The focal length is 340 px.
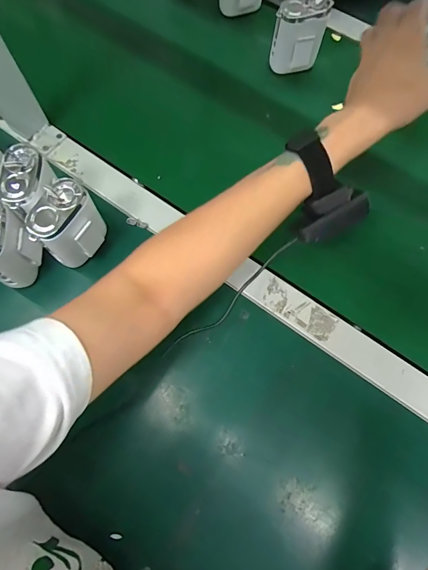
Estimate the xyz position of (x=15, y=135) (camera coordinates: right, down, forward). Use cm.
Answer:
(-27.0, -20.3, 46.8)

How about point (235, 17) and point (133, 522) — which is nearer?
point (133, 522)

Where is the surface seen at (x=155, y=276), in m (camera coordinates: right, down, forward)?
(-0.049, -0.007, 0.286)

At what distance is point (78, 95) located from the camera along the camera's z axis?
480mm

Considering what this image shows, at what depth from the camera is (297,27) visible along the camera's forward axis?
1.504 ft

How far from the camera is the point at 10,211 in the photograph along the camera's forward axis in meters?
0.343

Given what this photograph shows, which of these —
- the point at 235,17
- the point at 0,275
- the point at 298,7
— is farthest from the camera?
the point at 235,17

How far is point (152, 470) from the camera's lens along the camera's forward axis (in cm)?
33.7

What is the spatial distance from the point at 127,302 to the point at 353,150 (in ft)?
0.762

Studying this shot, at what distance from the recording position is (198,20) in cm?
57.8

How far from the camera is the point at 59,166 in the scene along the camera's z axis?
1.480ft

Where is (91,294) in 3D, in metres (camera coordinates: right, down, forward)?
(-0.098, 0.007, 0.276)

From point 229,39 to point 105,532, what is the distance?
69.7 cm

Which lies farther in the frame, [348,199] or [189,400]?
[189,400]

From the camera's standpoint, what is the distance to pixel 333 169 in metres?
0.301

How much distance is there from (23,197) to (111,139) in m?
0.259

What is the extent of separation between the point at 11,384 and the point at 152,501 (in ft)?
0.715

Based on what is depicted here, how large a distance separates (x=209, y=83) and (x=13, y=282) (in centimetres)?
50.8

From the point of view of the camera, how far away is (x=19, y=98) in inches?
17.96

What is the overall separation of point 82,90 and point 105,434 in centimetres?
45.0

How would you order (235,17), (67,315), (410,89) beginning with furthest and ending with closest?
(235,17) → (410,89) → (67,315)

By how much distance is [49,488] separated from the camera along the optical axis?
0.993 ft

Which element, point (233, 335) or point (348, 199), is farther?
point (233, 335)
